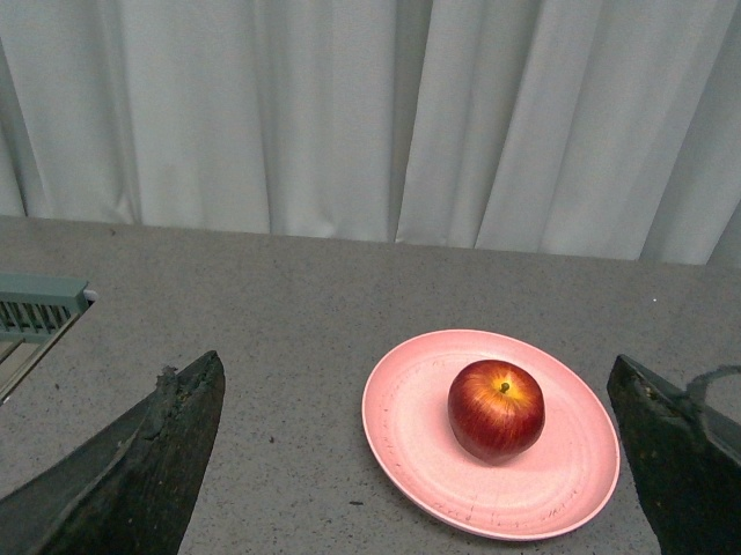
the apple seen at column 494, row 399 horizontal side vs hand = right
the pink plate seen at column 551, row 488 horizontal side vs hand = right
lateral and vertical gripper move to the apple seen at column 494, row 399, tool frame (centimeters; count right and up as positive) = (9.0, -19.8)
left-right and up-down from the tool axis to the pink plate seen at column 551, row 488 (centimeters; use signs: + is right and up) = (14.1, -26.9)
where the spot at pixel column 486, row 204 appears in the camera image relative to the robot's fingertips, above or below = above
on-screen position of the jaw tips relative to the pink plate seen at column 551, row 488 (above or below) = above
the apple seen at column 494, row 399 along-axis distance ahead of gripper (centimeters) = 19.5
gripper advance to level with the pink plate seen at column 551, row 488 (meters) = 0.165
